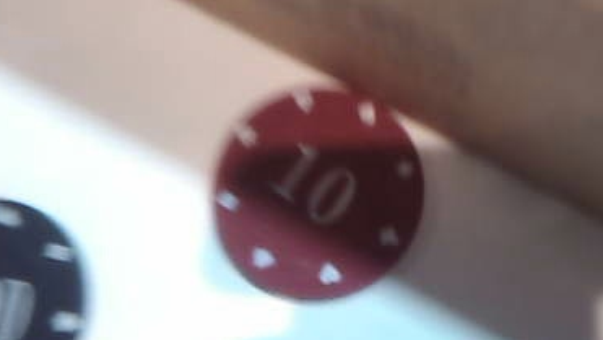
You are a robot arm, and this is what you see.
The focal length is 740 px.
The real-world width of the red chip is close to 3.8 centimeters.
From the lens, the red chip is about 13.2 centimeters away.
